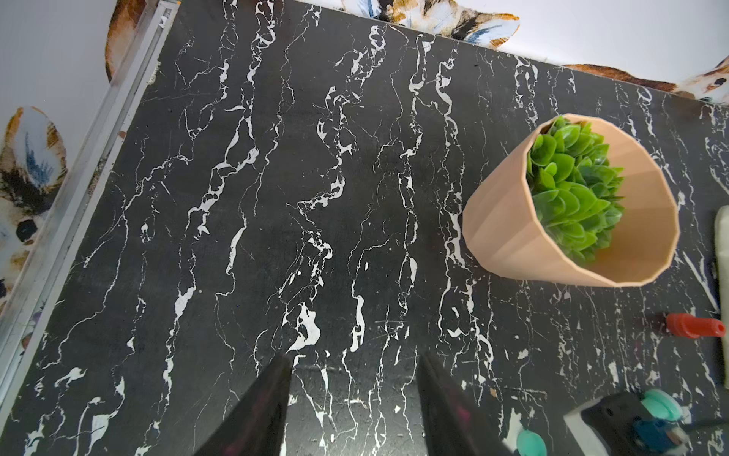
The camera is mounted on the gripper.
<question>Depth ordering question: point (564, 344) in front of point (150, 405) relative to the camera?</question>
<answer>no</answer>
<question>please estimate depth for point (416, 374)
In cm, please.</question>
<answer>Point (416, 374) appears at a camera distance of 25.9 cm.</answer>
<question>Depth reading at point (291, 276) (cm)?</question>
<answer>Judging by eye, point (291, 276) is 26.7 cm from the camera.</answer>
